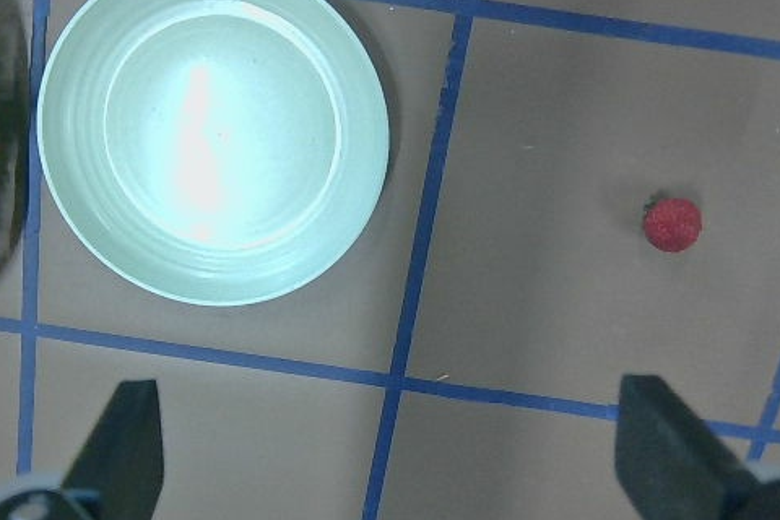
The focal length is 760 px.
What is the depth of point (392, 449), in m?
0.50
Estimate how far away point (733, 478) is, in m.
0.11
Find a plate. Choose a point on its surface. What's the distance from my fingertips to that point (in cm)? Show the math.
Where the fingertips would meet: at (387, 393), depth ≈ 15.9 cm
Plate: at (213, 117), depth ≈ 43.9 cm
Ahead = object depth − fingertip depth = 43.9 − 15.9 = 28.0 cm
Right of the fingertips ≈ -8.0 cm
Down from the fingertips ≈ -9.1 cm
Distance = √(ahead² + right² + down²) = √(28.0² + (-8.0)² + (-9.1)²) = 30.5 cm
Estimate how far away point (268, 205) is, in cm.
45.1
